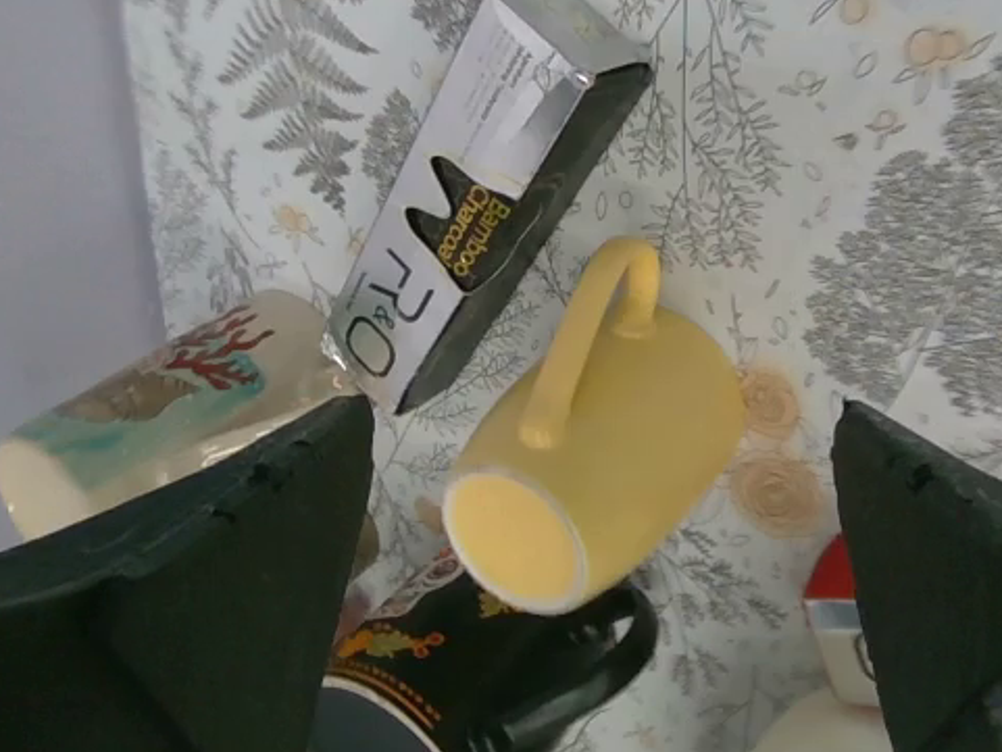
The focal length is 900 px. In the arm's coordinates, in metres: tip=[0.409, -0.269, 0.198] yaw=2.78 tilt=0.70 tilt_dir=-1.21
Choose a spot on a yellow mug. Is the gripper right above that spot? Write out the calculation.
Yellow mug: pixel (650, 415)
Spot straight below the gripper: (866, 188)
Offset right in the image ≈ -0.052 m
Offset up in the image ≈ -0.074 m
Image right, in the arm's axes = (cos(yaw), sin(yaw)) = (cos(2.78), sin(2.78)) = (-0.935, 0.354)
Image up, in the arm's axes = (-sin(yaw), cos(yaw)) = (-0.354, -0.935)
Move = offset right × image right + offset up × image up = -0.052 × (-0.935, 0.354) + (-0.074) × (-0.354, -0.935) = (0.075, 0.051) m
Target = tip + move = (0.409, -0.269) + (0.075, 0.051) = (0.484, -0.218) m
Length of the move = √(0.075² + 0.051²) = 0.091 m
Lined up (within 0.02 m)? 0.091 ≥ 0.02, so no
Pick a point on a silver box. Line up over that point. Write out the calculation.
Silver box: pixel (486, 196)
Spot straight below the gripper: (866, 188)
Offset right in the image ≈ -0.122 m
Offset up in the image ≈ -0.010 m
Image right, in the arm's axes = (cos(yaw), sin(yaw)) = (cos(2.78), sin(2.78)) = (-0.935, 0.354)
Image up, in the arm's axes = (-sin(yaw), cos(yaw)) = (-0.354, -0.935)
Move = offset right × image right + offset up × image up = -0.122 × (-0.935, 0.354) + (-0.010) × (-0.354, -0.935) = (0.118, -0.034) m
Target = tip + move = (0.409, -0.269) + (0.118, -0.034) = (0.527, -0.303) m
Length of the move = √(0.118² + (-0.034)²) = 0.123 m
Lined up before moving (within 0.02 m)? 0.123 ≥ 0.02, so no
